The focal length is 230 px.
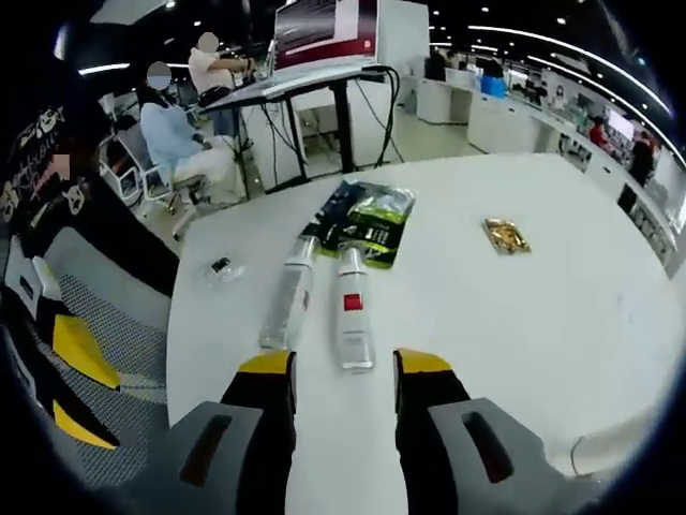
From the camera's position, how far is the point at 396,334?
18.5 cm

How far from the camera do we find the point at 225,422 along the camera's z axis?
1.81 inches

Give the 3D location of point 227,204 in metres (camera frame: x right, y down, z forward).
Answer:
(-0.912, -0.388, 1.570)

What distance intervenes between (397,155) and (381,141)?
1.184 feet

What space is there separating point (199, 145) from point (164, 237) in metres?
0.973

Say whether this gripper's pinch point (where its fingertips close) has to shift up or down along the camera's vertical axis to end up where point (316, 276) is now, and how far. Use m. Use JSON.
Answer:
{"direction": "up", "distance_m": 0.032}

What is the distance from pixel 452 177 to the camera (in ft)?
1.183

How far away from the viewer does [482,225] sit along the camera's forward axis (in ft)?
0.888

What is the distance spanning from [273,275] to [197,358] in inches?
4.90

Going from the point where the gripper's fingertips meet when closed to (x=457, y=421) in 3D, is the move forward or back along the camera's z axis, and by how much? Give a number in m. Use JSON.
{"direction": "back", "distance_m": 0.082}

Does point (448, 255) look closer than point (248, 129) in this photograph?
Yes

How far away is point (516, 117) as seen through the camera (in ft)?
5.039

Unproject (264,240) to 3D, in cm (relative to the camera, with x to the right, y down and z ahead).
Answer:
(-10.3, -1.7, 27.8)

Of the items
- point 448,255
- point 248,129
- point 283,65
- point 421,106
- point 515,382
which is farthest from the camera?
point 421,106

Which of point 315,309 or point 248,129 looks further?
point 248,129

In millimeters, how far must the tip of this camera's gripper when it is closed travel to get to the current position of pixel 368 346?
37

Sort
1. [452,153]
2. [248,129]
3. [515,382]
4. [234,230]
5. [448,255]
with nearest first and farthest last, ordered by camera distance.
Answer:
[515,382] → [448,255] → [234,230] → [248,129] → [452,153]

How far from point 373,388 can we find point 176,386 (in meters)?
0.191

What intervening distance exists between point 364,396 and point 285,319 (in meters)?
0.089

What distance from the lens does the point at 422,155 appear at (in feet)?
6.972

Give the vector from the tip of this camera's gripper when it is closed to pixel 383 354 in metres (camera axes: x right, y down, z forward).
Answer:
(0.020, 0.028, 0.046)

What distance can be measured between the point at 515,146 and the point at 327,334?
2.730 m

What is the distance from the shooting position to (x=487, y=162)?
41.0 cm

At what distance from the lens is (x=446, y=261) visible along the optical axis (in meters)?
0.235

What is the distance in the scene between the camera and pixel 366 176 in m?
0.368

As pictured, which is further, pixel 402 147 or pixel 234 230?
pixel 402 147

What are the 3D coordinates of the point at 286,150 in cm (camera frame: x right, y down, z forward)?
(-43.8, -77.8, 154.3)
